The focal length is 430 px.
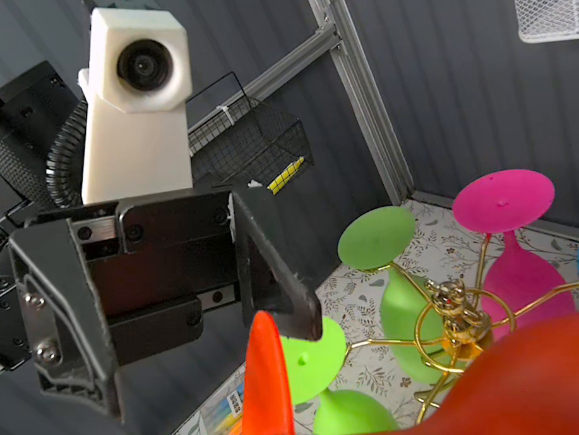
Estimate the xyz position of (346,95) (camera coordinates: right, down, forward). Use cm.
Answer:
(11.8, -23.6, 88.3)

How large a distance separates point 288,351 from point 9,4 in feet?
1.88

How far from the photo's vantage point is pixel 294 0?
784 mm

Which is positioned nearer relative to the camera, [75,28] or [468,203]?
[468,203]

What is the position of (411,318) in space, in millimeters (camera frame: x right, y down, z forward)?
(120, 93, 414)

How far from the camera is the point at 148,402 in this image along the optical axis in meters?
0.80

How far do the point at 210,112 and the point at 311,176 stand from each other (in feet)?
0.81

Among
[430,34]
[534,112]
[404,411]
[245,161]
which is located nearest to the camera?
[404,411]

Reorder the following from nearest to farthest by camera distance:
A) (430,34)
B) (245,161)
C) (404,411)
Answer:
(404,411)
(430,34)
(245,161)

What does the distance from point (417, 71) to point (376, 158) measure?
0.763 feet

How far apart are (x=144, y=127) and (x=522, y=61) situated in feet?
1.93

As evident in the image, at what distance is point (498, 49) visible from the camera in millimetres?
610

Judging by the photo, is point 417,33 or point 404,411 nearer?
point 404,411

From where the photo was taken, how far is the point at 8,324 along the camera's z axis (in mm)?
262

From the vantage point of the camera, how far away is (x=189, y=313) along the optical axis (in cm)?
20.7

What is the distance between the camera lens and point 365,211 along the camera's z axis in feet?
3.20

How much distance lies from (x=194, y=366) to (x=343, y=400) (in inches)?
21.13

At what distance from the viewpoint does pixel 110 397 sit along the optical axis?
0.392 ft

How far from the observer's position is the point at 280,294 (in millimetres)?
191

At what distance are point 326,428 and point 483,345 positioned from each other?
0.15 meters

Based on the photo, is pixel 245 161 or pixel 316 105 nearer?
pixel 245 161

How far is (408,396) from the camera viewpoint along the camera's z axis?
1.972 ft

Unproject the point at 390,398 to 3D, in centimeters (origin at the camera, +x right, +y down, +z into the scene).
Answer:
(14.6, 24.5, 61.3)
